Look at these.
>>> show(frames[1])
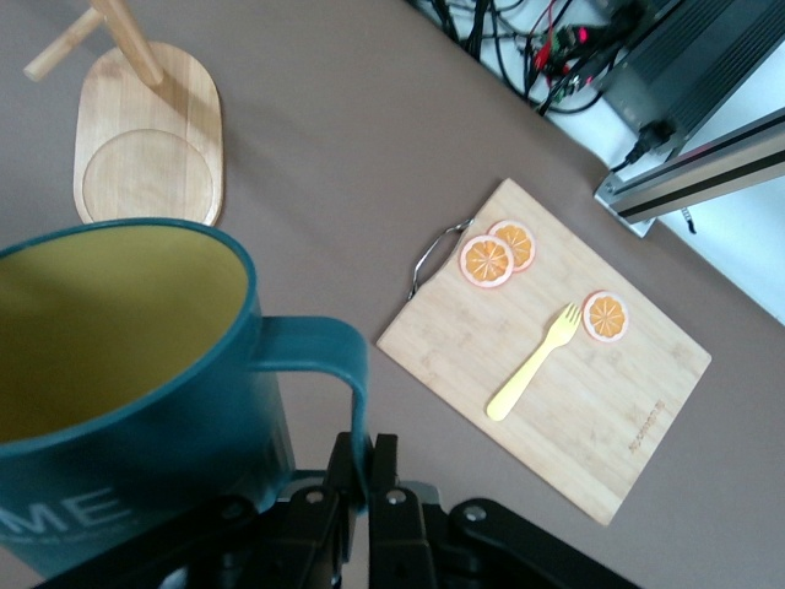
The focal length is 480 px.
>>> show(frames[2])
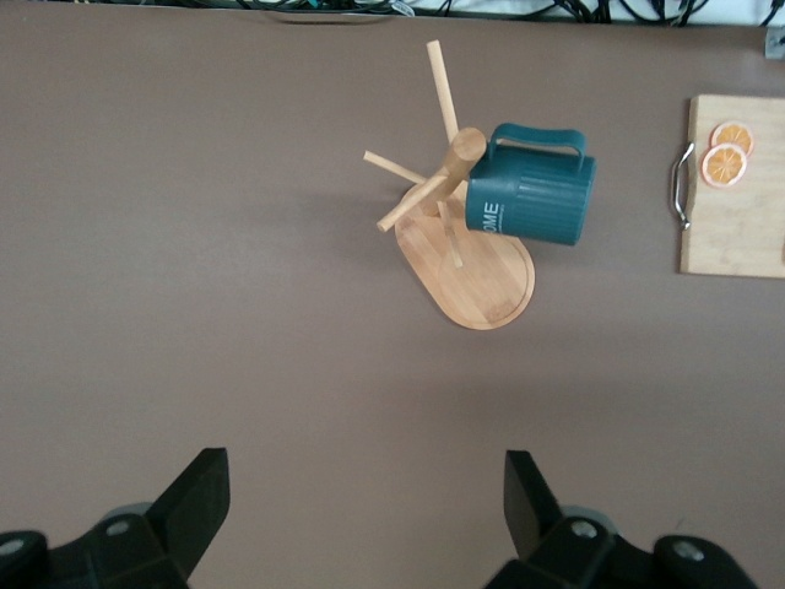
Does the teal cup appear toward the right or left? Right
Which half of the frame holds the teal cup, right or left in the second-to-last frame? Left
